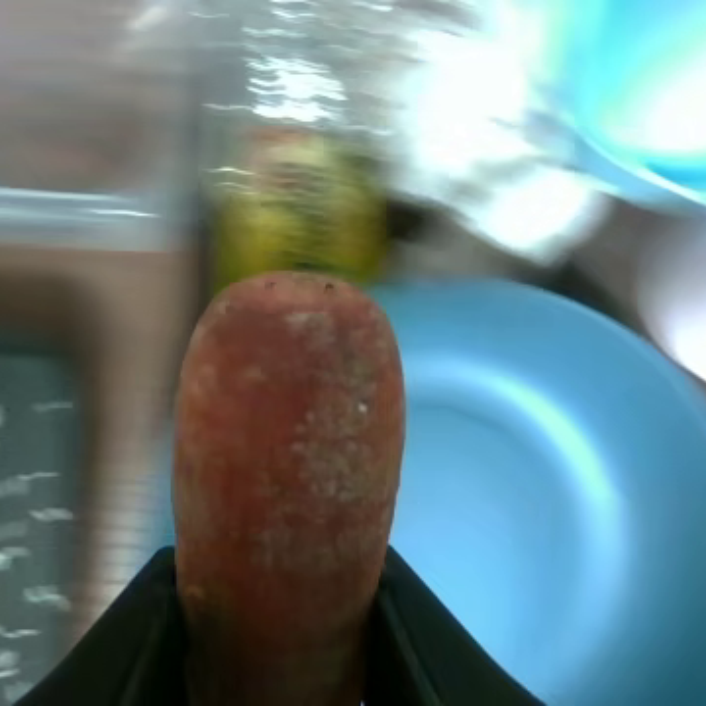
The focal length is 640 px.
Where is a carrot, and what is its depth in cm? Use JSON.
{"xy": [289, 442], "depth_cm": 6.9}
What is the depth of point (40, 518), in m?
0.24
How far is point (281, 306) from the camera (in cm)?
7.3
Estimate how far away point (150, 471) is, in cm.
24.5
